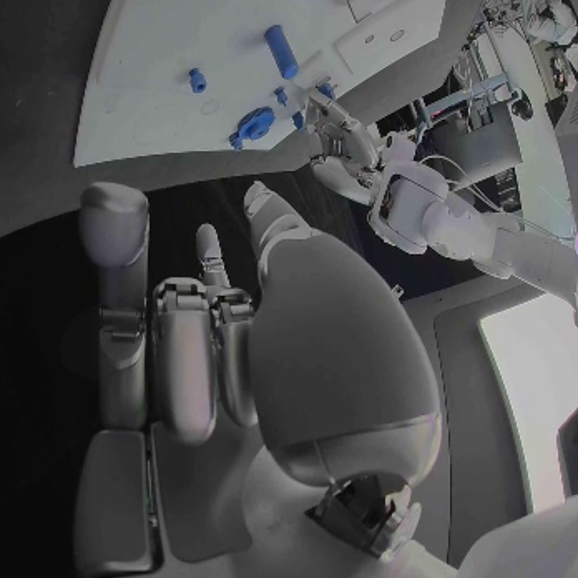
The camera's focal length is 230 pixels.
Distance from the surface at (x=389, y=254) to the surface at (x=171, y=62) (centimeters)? 311.0 cm
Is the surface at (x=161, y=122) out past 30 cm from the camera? no
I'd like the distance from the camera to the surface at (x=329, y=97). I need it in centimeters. 28.1 cm
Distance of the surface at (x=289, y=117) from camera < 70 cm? yes
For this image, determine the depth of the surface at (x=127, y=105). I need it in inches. 5.3 in
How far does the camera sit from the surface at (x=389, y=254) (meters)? 2.858 m
